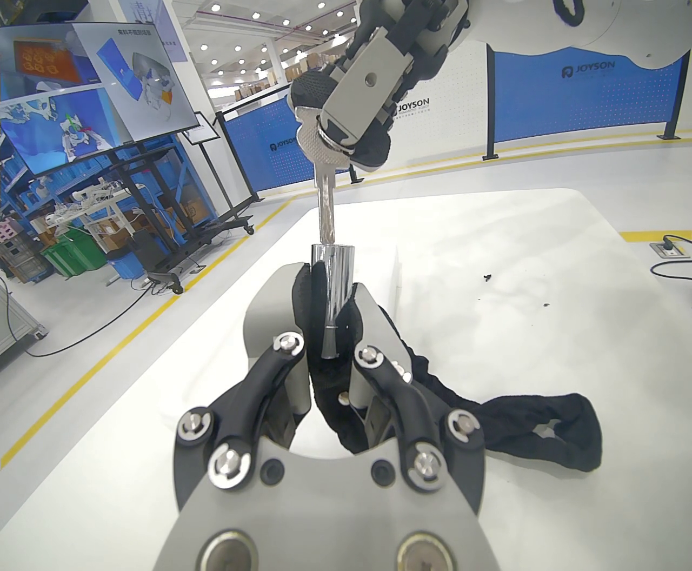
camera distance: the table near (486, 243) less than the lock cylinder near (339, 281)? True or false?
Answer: False
